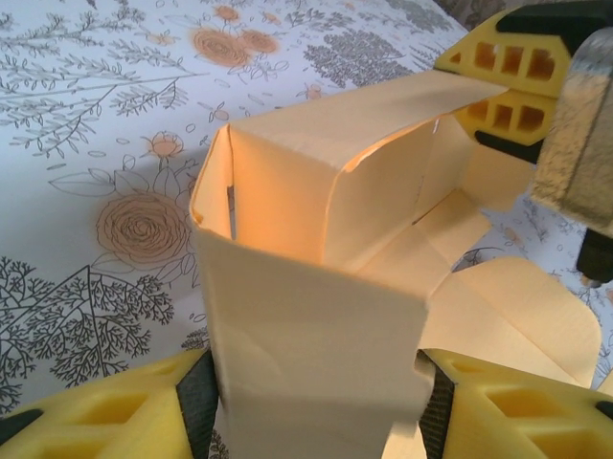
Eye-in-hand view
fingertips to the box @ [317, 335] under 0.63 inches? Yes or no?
no

